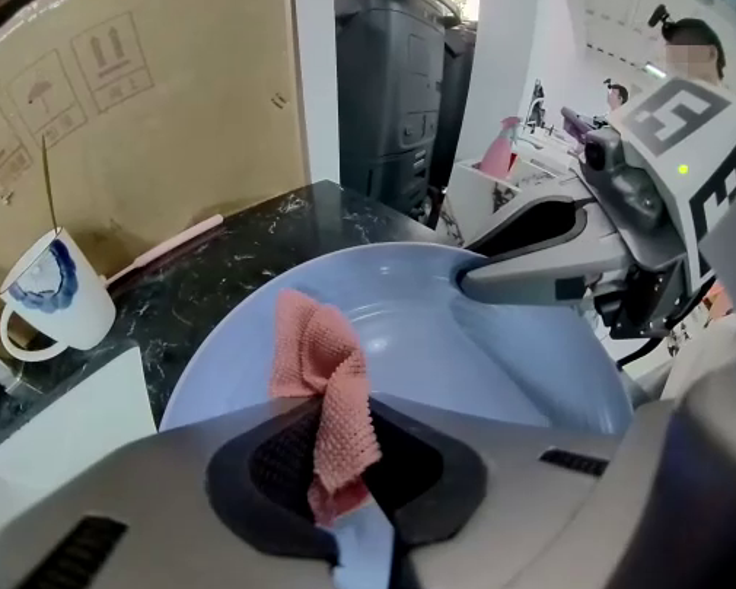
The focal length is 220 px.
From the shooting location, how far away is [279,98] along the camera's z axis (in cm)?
17.2

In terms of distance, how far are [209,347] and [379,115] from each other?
763 mm

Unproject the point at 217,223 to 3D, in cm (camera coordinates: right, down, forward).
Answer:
(-17.9, -8.6, 22.0)

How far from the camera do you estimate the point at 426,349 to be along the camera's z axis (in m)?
0.149

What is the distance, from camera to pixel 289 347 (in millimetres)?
109

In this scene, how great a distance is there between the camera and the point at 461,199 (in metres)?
0.593

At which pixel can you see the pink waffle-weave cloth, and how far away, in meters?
[325, 382], 0.103 meters

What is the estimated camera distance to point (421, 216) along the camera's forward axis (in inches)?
41.72

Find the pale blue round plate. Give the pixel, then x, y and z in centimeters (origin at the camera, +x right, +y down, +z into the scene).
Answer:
(496, 382), at (8.8, 5.9, 13.7)

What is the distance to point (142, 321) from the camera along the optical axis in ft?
0.434

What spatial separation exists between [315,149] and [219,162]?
1.178 feet

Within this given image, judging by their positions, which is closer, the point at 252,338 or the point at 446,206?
the point at 252,338

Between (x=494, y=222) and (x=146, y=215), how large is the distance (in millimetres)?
325

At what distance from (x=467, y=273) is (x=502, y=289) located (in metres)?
0.026

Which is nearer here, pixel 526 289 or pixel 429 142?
pixel 526 289

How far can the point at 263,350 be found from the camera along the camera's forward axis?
0.126m

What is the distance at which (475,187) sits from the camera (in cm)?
54.4

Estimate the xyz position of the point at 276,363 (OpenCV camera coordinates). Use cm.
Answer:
(-4.6, 3.6, 10.4)

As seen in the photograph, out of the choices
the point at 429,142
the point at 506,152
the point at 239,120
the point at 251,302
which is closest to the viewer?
the point at 251,302
